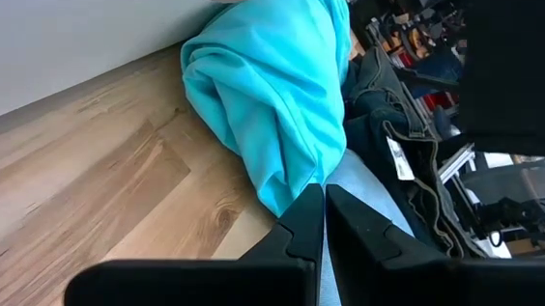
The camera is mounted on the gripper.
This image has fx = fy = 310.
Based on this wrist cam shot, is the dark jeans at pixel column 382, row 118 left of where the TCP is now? no
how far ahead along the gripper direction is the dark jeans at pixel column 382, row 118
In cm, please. 12.3 centimeters
